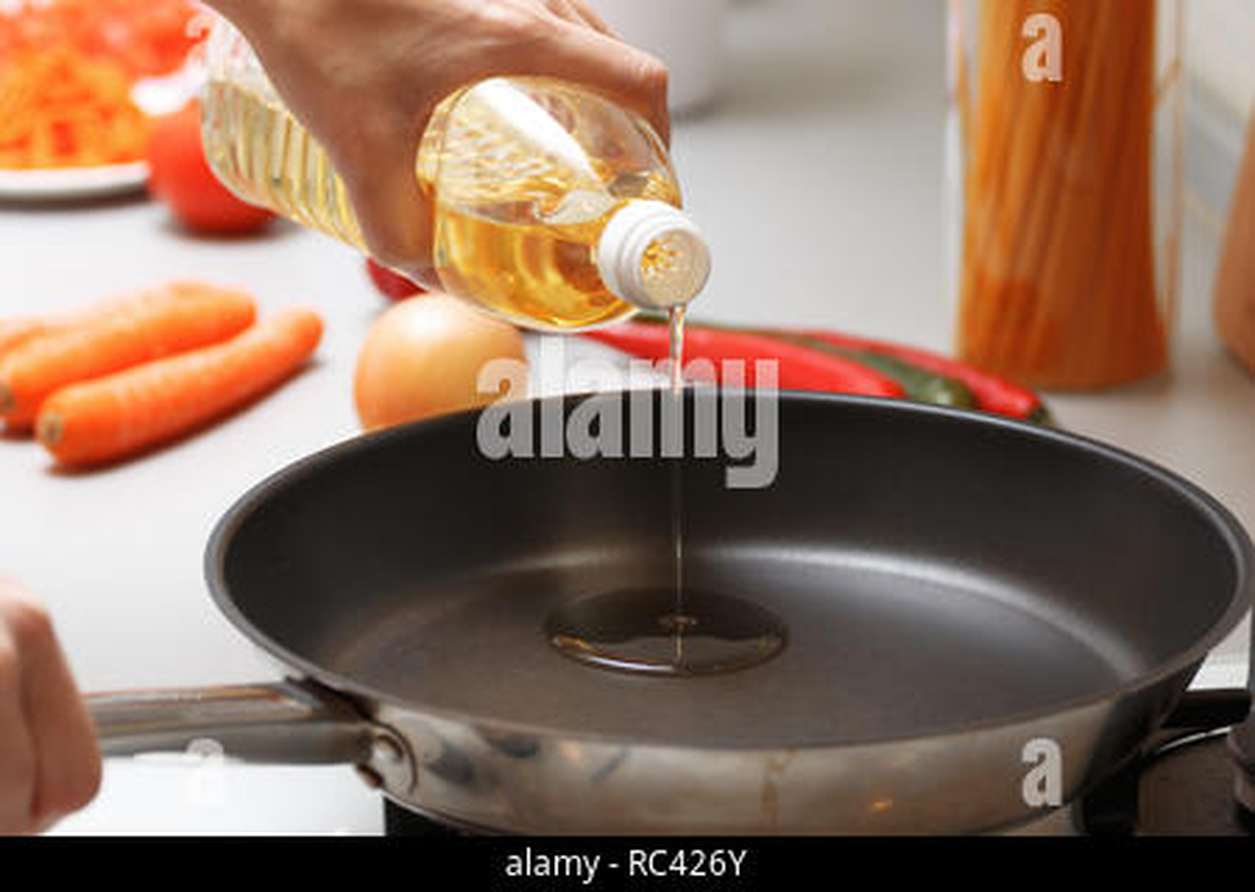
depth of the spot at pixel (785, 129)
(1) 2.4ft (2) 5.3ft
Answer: (2)
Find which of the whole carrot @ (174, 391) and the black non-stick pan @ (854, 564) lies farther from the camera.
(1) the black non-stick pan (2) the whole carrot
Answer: (2)
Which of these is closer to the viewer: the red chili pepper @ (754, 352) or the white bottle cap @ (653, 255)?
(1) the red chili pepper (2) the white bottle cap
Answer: (2)
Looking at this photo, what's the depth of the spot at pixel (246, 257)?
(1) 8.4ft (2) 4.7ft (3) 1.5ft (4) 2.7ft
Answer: (2)
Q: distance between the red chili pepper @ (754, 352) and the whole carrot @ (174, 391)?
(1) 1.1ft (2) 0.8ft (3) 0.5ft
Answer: (2)
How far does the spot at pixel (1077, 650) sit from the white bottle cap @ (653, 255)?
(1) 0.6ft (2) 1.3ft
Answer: (1)
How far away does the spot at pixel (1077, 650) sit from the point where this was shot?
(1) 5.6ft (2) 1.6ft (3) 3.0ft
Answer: (3)
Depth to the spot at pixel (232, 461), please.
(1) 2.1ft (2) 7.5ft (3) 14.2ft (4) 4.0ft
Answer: (4)
